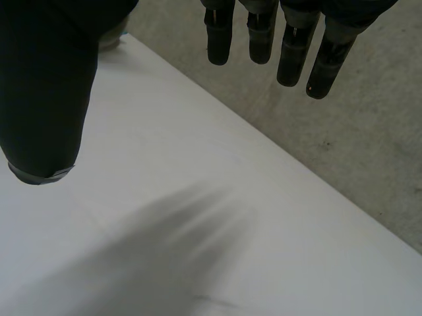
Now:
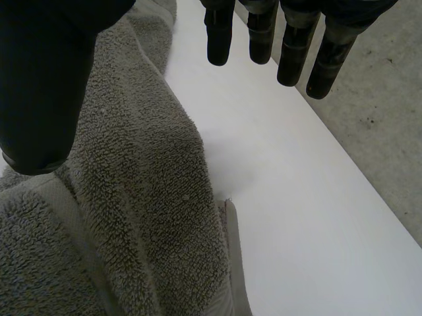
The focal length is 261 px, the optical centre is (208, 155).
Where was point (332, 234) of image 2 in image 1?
[334, 244]
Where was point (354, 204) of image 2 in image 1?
[339, 216]
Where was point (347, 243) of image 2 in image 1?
[348, 249]
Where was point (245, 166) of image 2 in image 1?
[247, 201]
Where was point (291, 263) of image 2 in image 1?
[313, 276]
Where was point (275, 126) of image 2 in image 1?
[256, 164]
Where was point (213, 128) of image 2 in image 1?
[211, 175]
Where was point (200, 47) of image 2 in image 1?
[175, 111]
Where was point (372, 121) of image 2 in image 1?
[328, 143]
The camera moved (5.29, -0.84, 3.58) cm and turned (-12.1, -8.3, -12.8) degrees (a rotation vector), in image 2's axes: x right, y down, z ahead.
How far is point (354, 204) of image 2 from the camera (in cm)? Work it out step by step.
Match in image 1: (339, 216)
Lens distortion: small
With the camera's turn undone = (339, 216) rotated by (12.1, 8.3, 12.8) degrees = (372, 196)
Parallax in x = 372 − 354 = 18 px
Pixels from centre = 372 − 208 = 164 px
Depth = (focal length × move right − pixels from centre × move ahead) ÷ parallax = (261 × 5.29 − 164 × 3.58) ÷ 18 = (1380.69 − 587.12) ÷ 18 = 793.57 ÷ 18 = 44.1 cm
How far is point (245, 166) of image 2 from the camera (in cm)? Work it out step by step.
Match in image 1: (247, 201)
Lens distortion: small
With the camera's turn undone = (247, 201) rotated by (12.1, 8.3, 12.8) degrees = (280, 158)
Parallax in x = 280 − 245 = 35 px
Pixels from centre = 280 − 208 = 72 px
Depth = (focal length × move right − pixels from centre × move ahead) ÷ parallax = (261 × 5.29 − 72 × 3.58) ÷ 35 = (1380.69 − 257.76) ÷ 35 = 1122.93 ÷ 35 = 32.1 cm
